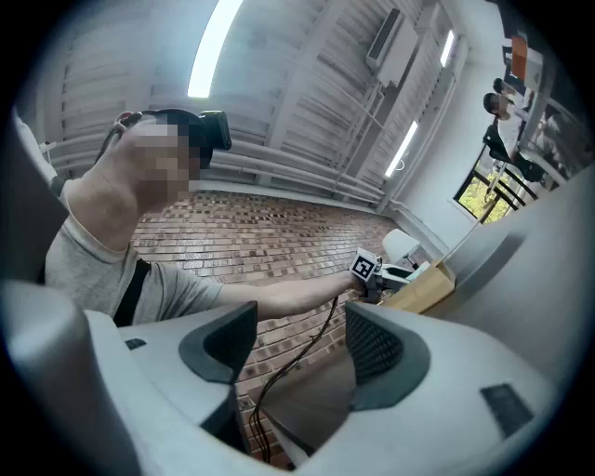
Operator: Which is nearer in depth, the point at (394, 176) or the point at (300, 218)?
Robot: the point at (300, 218)
Operator: For this image, determine the depth of the point at (251, 237). [cm]
Robot: approx. 96 centimetres
Operator: What's the depth to the point at (353, 173) in cm?
Robot: approx. 216 centimetres
